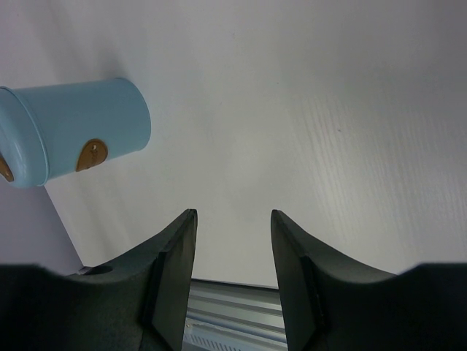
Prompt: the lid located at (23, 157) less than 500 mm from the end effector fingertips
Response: yep

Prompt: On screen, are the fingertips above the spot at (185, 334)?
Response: yep

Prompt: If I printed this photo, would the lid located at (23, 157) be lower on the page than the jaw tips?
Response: nope

